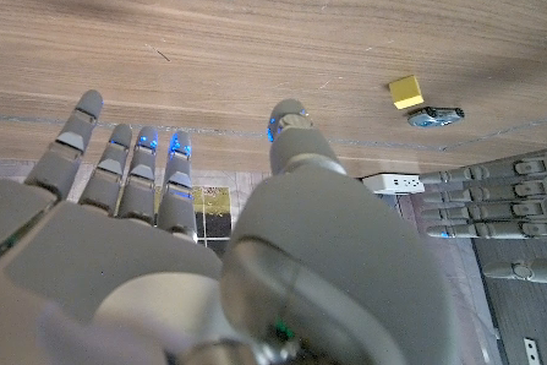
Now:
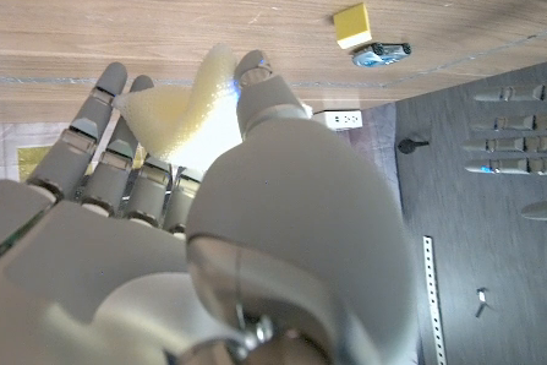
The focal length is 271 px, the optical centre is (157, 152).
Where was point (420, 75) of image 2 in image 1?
[480, 140]
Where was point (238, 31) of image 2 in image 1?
[309, 94]
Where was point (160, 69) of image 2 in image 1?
[240, 122]
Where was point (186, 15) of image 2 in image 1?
[272, 81]
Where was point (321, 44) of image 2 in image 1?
[378, 106]
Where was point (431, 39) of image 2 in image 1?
[482, 105]
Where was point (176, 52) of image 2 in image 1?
[256, 108]
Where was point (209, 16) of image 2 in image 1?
[289, 83]
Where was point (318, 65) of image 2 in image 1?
[376, 125]
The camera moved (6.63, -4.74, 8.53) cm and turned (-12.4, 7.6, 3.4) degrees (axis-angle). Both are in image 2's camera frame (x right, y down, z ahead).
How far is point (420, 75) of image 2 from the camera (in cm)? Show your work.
Match in image 1: (480, 140)
Lens distortion: small, but non-square pixels can throw off triangulation
Depth by eye ≈ 49.5 cm
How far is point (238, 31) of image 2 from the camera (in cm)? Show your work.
Match in image 1: (309, 94)
Lens distortion: small, but non-square pixels can throw off triangulation
Depth by eye ≈ 27.7 cm
